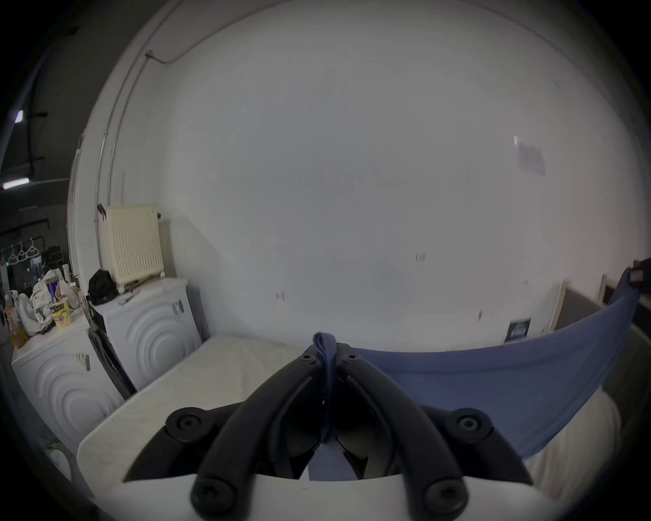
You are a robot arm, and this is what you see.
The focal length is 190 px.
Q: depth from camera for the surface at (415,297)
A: Somewhere near 765 millimeters.
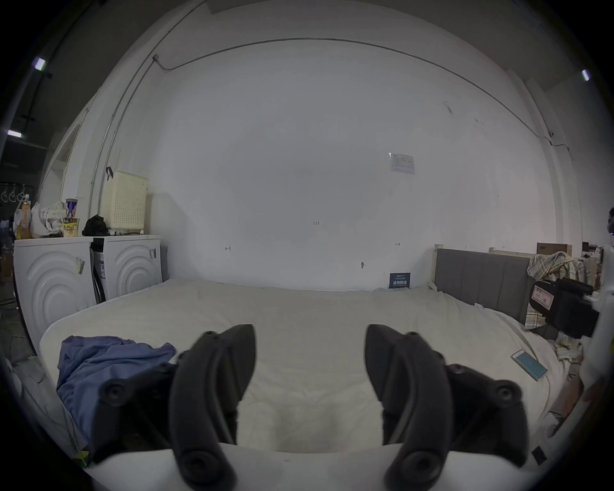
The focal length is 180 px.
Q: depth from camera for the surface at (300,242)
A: Somewhere near 1258 millimeters.
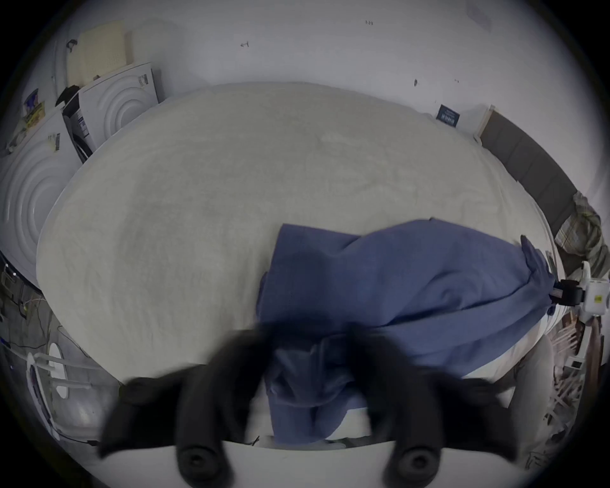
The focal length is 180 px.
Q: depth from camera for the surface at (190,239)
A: Somewhere near 158 millimeters.
